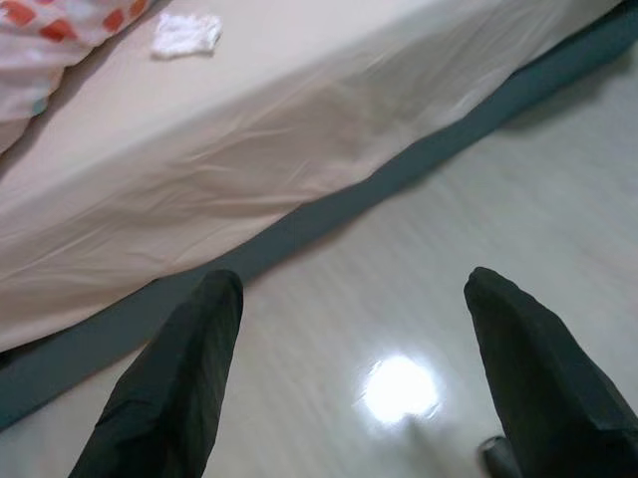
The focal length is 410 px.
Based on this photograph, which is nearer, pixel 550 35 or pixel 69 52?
pixel 69 52

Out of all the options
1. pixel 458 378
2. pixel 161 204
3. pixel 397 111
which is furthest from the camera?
pixel 458 378

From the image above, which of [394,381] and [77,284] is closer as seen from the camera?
[77,284]

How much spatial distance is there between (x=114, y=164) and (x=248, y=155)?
154mm

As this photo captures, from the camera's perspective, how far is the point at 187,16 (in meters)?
0.536

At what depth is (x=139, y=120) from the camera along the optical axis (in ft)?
1.536

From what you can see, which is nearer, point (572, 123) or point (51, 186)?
point (51, 186)

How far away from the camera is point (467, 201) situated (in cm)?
89.2

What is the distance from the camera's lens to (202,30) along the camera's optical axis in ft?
1.748

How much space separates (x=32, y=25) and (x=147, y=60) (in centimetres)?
13.4

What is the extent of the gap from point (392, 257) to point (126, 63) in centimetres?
57.8

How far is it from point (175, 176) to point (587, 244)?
0.818m

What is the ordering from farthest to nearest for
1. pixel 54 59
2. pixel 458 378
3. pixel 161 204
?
pixel 458 378, pixel 161 204, pixel 54 59

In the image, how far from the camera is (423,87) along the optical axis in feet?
1.908

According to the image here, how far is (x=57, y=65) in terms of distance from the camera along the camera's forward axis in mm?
408

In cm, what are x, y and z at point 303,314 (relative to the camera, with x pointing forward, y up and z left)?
(80.0, -14.9, 3.8)

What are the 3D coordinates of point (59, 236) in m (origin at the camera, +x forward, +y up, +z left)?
(0.461, 0.002, 0.301)

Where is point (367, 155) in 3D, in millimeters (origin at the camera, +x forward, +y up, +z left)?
(630, 127, -68)

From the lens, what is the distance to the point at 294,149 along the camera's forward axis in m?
0.544

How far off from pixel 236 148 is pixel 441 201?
53.9 cm

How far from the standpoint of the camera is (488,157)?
93.8cm

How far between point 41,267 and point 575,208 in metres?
0.974

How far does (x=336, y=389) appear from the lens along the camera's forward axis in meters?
0.731
